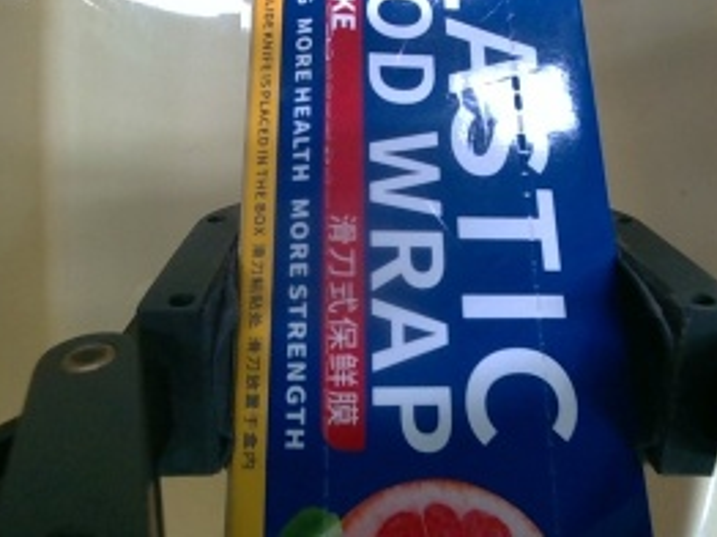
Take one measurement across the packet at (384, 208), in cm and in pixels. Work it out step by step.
Actual size ≈ 5.3 cm
Opposite edges: (244, 208), (608, 208)
Apparent size = 608 - 244 = 364 px
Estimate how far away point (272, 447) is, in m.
0.076
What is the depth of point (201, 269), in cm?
8.0
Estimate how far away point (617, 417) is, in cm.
8.0
